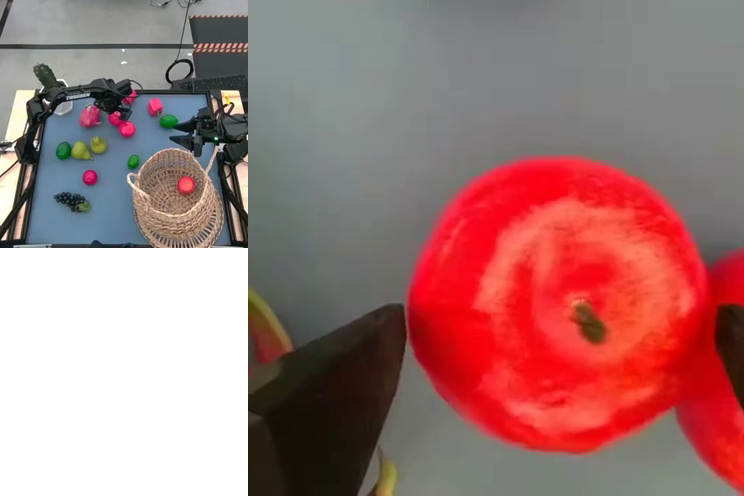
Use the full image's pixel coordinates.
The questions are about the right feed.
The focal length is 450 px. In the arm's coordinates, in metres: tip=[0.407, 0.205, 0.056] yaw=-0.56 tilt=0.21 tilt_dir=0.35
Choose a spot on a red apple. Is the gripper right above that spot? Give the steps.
Red apple: pixel (556, 303)
Spot straight below the gripper: (560, 329)
Gap right in the picture ≈ -0.005 m
Gap up in the picture ≈ 0.011 m
Picture right, in the arm's axes = (cos(yaw), sin(yaw)) = (cos(-0.56), sin(-0.56)) = (0.847, -0.531)
Picture up, in the arm's axes = (-sin(yaw), cos(yaw)) = (0.531, 0.847)
Move = gap right × picture right + gap up × picture up = -0.005 × (0.847, -0.531) + 0.011 × (0.531, 0.847) = (0.002, 0.012) m
Goal = tip + move = (0.407, 0.205) + (0.002, 0.012) = (0.409, 0.217) m
Length of the move = √(0.002² + 0.012²) = 0.012 m
Lined up (within 0.02 m)? 0.012 < 0.02, so yes
